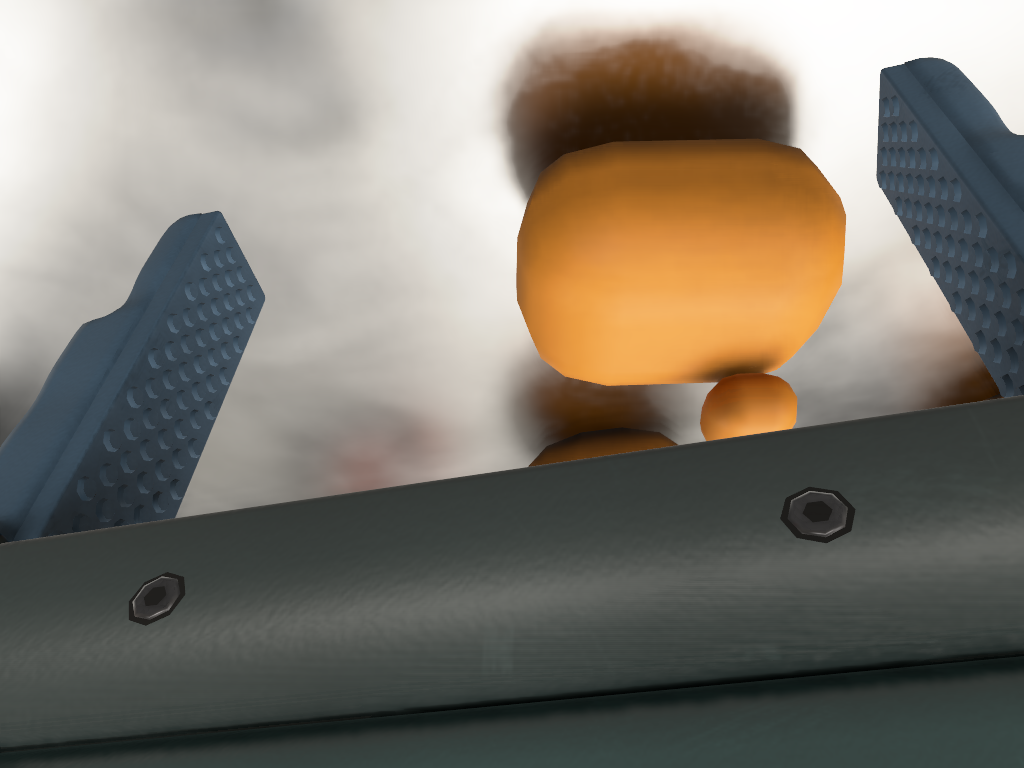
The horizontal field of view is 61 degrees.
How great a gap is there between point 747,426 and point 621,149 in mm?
63

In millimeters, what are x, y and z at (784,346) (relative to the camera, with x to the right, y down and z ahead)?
(58, -8, 185)

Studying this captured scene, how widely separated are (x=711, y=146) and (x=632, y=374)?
1.98 inches

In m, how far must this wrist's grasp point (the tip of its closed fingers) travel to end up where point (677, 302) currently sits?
0.038

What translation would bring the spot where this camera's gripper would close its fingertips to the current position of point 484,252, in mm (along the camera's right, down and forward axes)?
(-12, -1, 72)

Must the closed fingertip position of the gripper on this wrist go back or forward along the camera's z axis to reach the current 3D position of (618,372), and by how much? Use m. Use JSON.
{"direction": "forward", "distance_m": 0.039}

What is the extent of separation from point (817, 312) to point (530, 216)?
63 mm

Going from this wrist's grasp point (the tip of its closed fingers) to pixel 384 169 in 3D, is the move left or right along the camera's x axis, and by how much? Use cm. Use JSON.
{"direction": "left", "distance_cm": 3.4}

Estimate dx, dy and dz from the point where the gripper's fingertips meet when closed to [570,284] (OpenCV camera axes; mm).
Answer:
(7, 13, 21)

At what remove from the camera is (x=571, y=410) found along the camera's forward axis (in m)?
0.292

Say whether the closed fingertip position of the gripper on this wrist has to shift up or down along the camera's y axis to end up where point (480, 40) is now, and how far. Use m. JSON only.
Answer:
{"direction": "up", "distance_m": 0.034}

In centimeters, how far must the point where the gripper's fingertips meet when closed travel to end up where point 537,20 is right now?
3.9

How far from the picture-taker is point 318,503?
0.072 m

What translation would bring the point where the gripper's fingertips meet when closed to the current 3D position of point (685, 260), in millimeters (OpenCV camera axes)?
(29, 9, 17)

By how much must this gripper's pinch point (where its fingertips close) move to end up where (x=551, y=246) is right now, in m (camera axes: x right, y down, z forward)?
(0.003, 0.006, 0.022)

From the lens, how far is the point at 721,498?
0.062 meters

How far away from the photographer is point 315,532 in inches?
2.73

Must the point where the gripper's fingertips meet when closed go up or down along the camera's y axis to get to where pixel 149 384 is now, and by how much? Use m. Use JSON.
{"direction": "down", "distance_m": 0.033}

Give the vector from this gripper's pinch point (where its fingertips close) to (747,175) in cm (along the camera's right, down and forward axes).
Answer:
(4.1, -0.8, 2.0)

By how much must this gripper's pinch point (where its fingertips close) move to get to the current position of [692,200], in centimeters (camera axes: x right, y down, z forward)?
(3.0, -0.3, 1.8)
